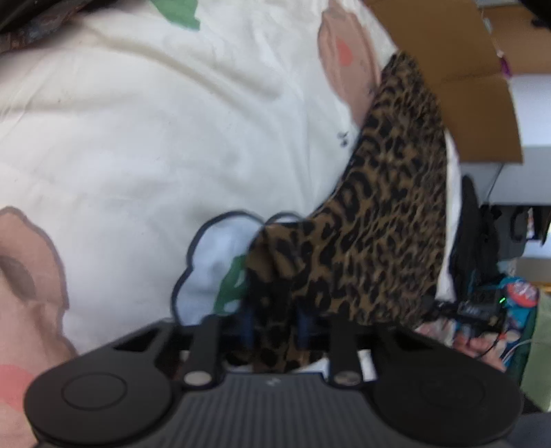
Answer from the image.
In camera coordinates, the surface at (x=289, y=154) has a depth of 0.154 metres.
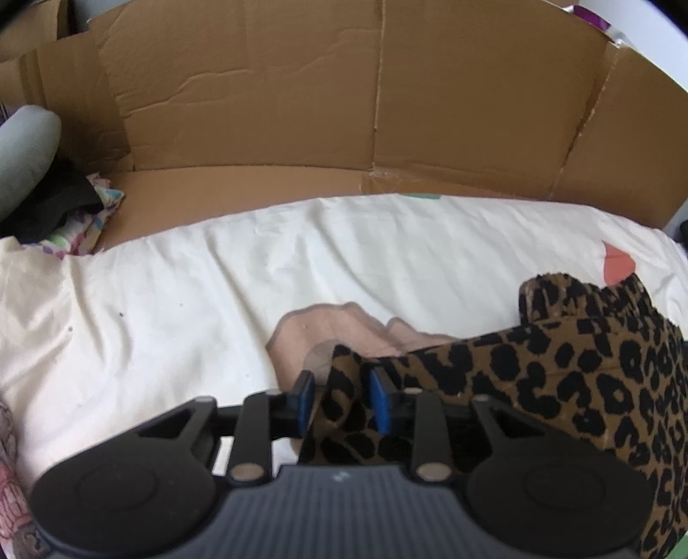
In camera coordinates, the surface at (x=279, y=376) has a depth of 0.156 metres.
